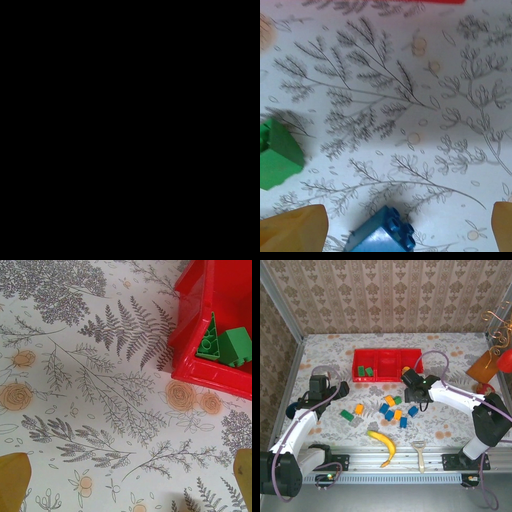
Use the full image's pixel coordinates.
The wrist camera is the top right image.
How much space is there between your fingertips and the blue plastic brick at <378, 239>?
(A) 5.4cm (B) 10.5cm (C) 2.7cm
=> (A)
